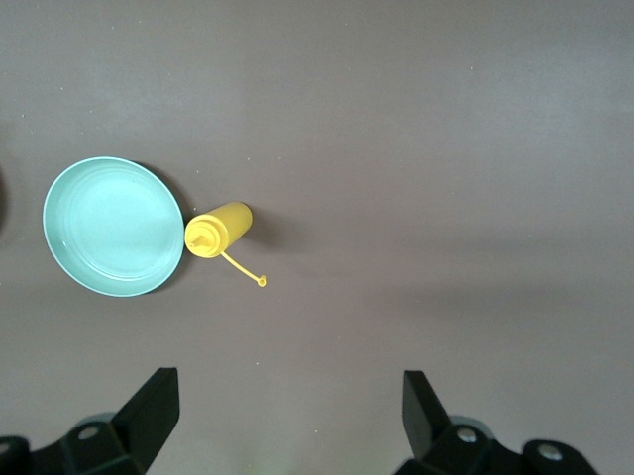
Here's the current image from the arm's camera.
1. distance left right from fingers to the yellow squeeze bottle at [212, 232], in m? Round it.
0.10 m left
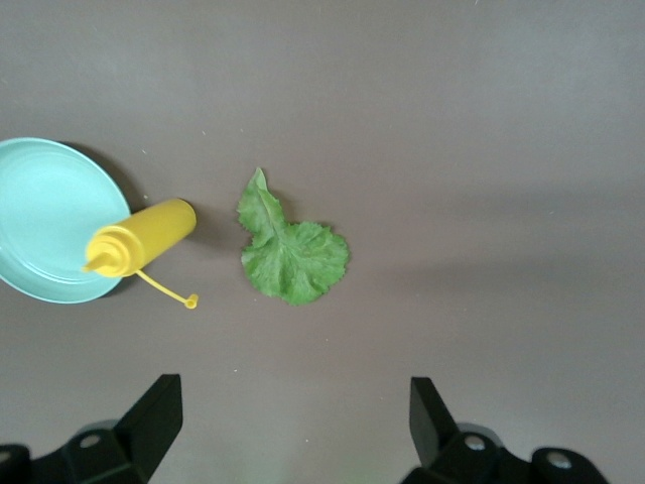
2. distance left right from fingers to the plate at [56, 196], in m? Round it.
0.31 m left
